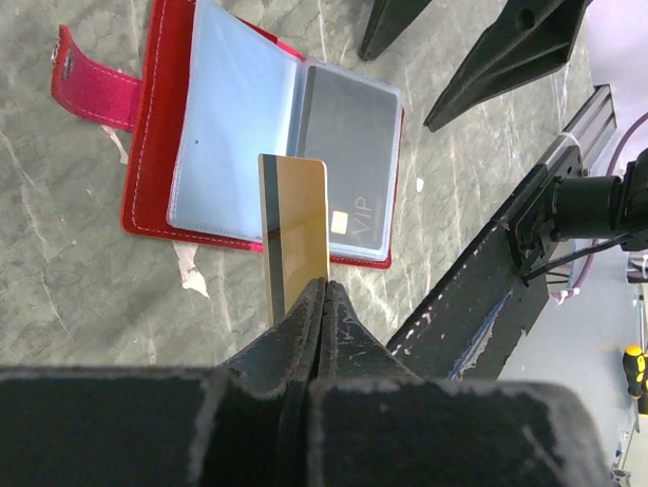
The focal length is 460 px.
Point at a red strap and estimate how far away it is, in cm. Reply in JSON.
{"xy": [97, 93], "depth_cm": 16.8}
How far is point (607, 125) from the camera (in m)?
0.643
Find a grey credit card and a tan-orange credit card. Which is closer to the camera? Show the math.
Grey credit card: pixel (349, 125), depth ≈ 23.4 cm
Tan-orange credit card: pixel (293, 175), depth ≈ 15.0 cm
Depths: 15.0 < 23.4
Closer: tan-orange credit card
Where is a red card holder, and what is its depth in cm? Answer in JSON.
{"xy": [138, 106], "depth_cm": 17.5}
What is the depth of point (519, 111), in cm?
44.0
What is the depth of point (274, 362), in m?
0.081
